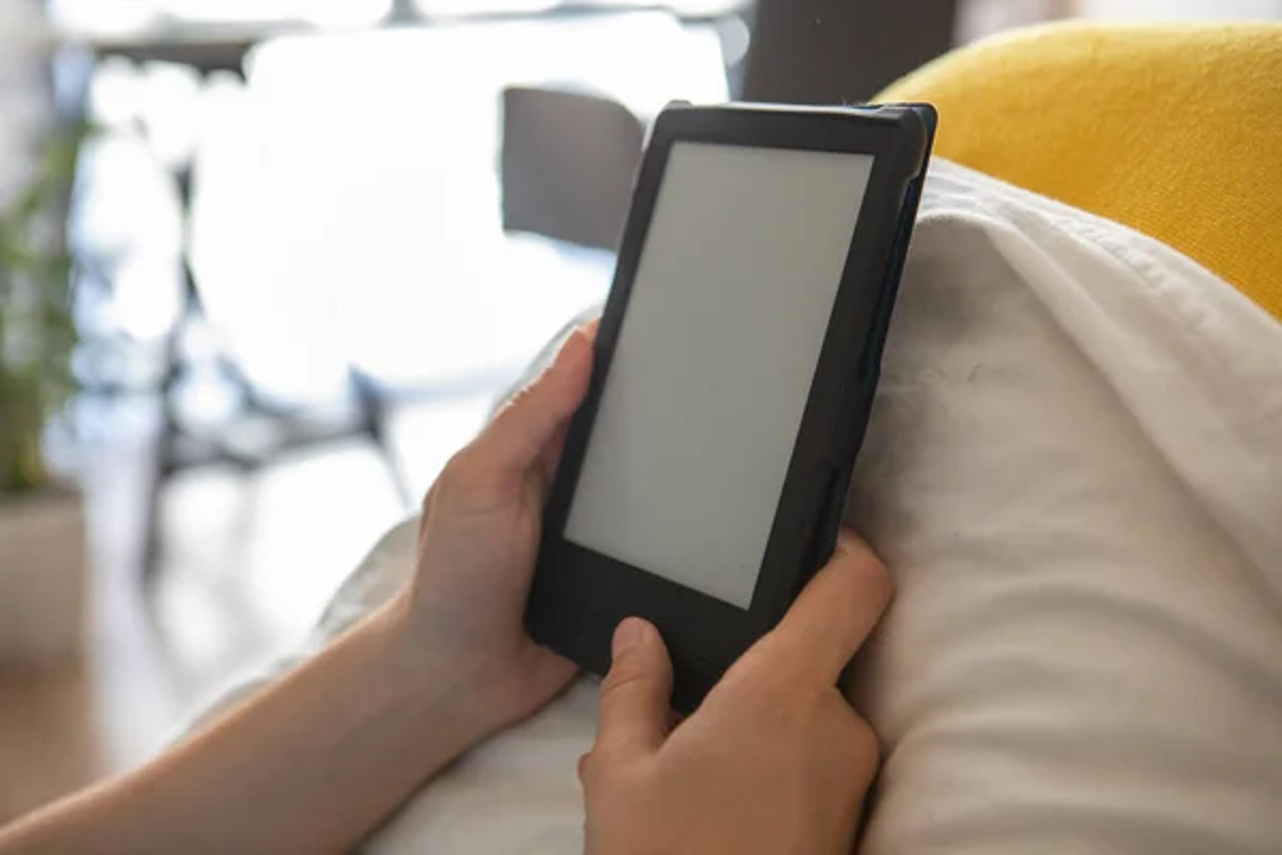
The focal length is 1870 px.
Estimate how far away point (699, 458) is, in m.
0.50
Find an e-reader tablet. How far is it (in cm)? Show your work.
Location: (727, 379)
Edges: (603, 670), (825, 110)
Size in pixels = sqrt((825 - 603)^2 + (670 - 110)^2) = 602 px
Actual size ≈ 15.9 cm
Distance = focal length * actual size / size in pixels = 1870 * 15.9 / 602 = 49.4 cm
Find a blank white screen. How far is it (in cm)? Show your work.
Location: (714, 362)
Edges: (654, 571), (778, 152)
Size in pixels = sqrt((778 - 654)^2 + (571 - 152)^2) = 437 px
Actual size ≈ 11.7 cm
Distance = focal length * actual size / size in pixels = 1870 * 11.7 / 437 = 50.1 cm
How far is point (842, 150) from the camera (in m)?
0.47
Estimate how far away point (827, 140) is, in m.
0.48
